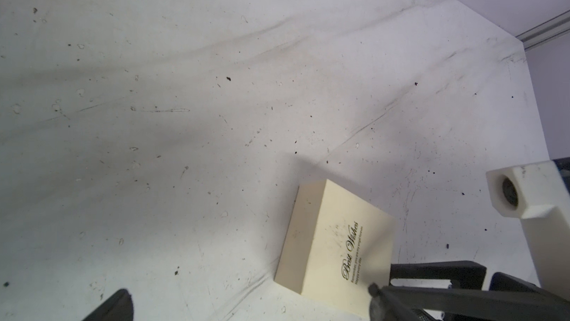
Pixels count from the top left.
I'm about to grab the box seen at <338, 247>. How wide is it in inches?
Approximately 3.4 inches
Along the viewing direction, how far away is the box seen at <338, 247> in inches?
Approximately 6.8 inches
